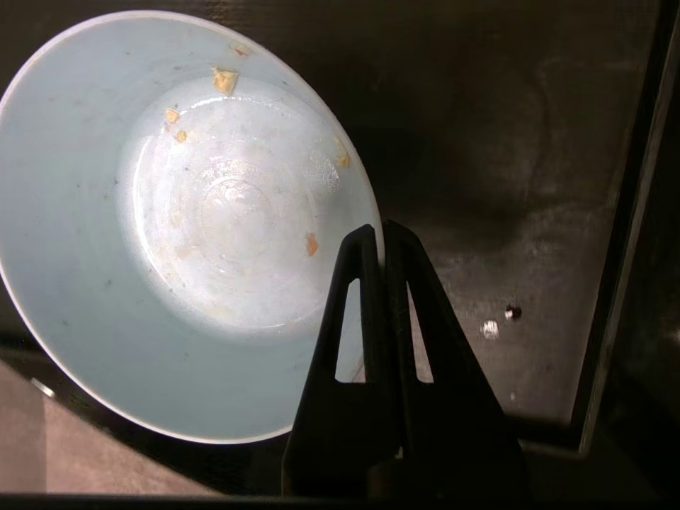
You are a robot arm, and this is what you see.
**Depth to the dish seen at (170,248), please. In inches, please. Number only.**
7.4

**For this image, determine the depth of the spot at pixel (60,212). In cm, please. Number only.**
16.4

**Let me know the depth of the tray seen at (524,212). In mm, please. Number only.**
184

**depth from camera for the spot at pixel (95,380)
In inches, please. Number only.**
6.2

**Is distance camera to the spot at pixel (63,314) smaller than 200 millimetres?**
Yes

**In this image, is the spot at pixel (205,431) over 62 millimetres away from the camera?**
Yes

